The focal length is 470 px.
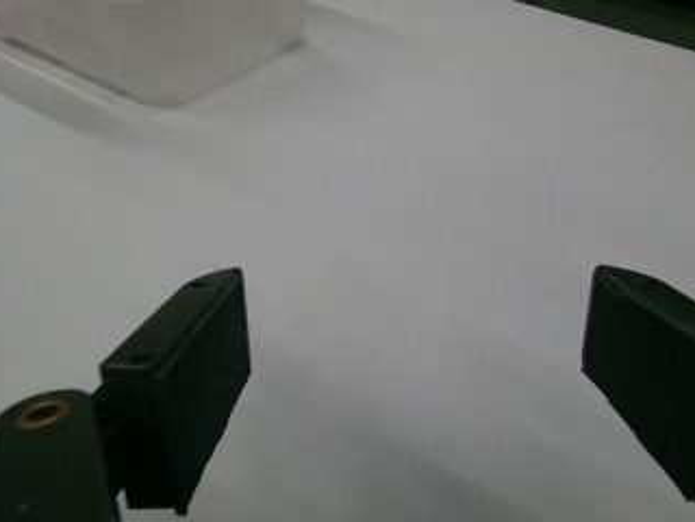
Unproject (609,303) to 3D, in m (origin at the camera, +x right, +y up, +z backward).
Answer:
(0.050, -0.008, -0.086)

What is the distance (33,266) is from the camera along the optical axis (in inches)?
6.60

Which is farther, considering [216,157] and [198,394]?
[216,157]

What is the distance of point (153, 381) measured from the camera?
0.215ft

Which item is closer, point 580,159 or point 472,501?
point 472,501

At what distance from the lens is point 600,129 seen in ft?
0.857

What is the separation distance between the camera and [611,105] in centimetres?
28.3

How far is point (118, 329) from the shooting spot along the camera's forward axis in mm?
153

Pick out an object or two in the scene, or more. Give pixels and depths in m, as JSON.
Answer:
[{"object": "tray", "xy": [155, 42], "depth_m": 0.215}]

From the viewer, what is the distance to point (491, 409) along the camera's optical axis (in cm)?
14.1

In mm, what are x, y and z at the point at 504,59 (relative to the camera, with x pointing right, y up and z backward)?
(108, 137, -315)

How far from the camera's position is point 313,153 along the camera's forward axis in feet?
0.735

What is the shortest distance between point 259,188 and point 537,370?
5.17 inches

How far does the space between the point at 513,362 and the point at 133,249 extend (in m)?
0.140

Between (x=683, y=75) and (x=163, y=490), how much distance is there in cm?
40.3

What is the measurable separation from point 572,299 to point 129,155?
19.5 cm

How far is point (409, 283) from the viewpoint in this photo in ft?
0.569

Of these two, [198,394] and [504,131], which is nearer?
[198,394]
